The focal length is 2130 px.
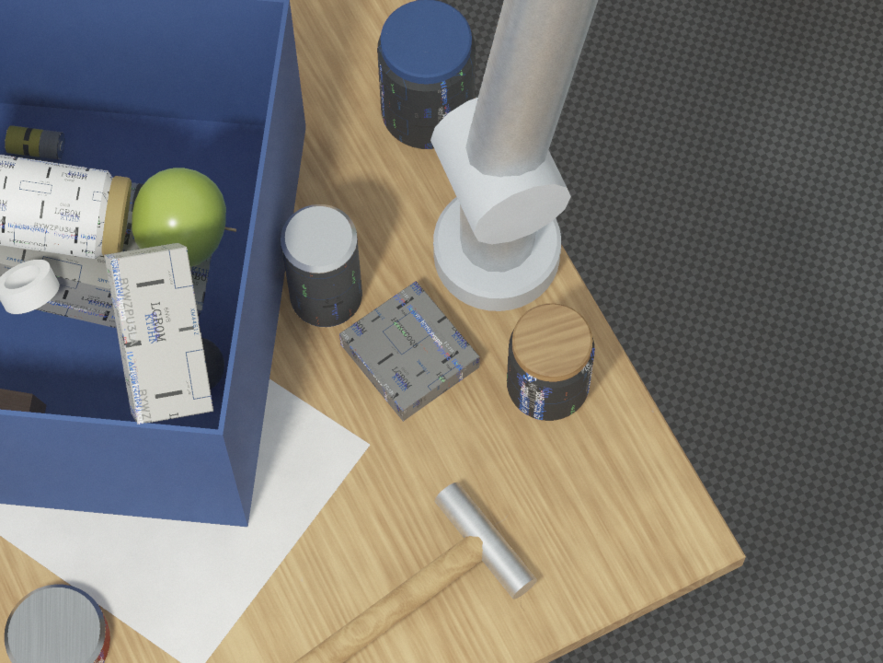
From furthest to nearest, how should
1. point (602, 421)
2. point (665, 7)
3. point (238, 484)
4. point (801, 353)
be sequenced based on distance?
1. point (665, 7)
2. point (801, 353)
3. point (602, 421)
4. point (238, 484)

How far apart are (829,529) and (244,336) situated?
1045mm

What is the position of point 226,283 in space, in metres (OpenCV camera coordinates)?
(-0.196, -0.044, 1.943)

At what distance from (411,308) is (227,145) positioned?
25.1 cm

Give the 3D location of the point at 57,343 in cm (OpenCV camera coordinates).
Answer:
(-34.7, 1.0, 191.9)

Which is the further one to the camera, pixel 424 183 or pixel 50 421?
pixel 424 183

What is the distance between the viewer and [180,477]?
5.738ft

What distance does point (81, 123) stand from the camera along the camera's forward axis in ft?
6.600

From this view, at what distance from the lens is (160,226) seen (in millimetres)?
1744

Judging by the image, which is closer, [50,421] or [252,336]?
[50,421]

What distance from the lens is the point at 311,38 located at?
2053 millimetres

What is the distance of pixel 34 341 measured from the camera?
1920 millimetres

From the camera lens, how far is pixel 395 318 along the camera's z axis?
74.90 inches

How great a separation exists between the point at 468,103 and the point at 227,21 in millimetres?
233

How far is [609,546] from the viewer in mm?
1842

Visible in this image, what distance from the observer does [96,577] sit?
1832 millimetres

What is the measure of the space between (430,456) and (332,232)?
0.217 m
